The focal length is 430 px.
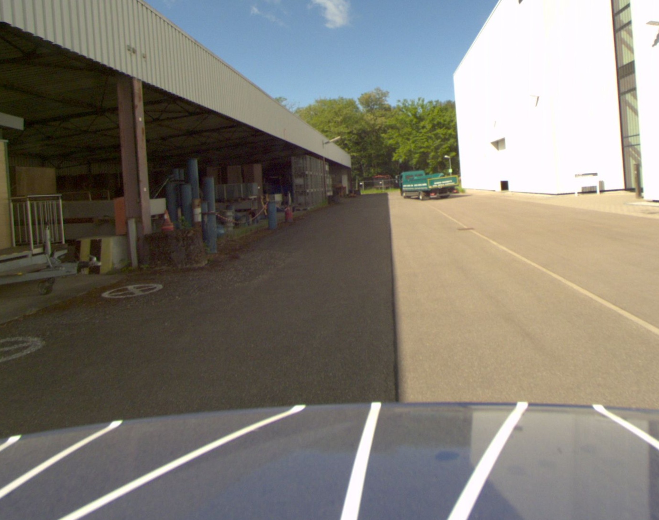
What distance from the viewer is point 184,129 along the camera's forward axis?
2344 cm

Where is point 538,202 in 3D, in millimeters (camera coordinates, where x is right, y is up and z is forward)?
(10695, 2870, 20941)

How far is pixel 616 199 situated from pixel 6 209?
21.8 meters

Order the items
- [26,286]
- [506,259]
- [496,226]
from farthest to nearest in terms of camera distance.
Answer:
[496,226] > [506,259] > [26,286]

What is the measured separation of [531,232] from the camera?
12020mm

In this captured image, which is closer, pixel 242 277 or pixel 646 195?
pixel 242 277

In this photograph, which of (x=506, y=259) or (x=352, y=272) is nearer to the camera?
(x=352, y=272)

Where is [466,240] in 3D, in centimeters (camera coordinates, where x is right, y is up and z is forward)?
(381, 53, 1177)

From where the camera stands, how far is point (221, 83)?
13.2 m

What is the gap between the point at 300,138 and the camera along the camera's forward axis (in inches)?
969

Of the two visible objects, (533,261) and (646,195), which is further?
(646,195)

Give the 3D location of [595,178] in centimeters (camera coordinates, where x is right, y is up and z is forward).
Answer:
(1430, 426, 2149)

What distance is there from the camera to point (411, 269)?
8340mm

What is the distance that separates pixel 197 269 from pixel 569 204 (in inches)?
636

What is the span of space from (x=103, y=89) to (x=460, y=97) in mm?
43358

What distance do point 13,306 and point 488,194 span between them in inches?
1202

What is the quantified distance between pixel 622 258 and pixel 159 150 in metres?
28.7

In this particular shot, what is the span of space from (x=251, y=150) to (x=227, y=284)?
104ft

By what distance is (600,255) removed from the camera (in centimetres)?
808

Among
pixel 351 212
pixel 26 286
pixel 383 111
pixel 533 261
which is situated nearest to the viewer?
pixel 26 286

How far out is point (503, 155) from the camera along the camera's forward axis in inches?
1370

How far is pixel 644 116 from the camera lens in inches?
539

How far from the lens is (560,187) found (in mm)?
22627
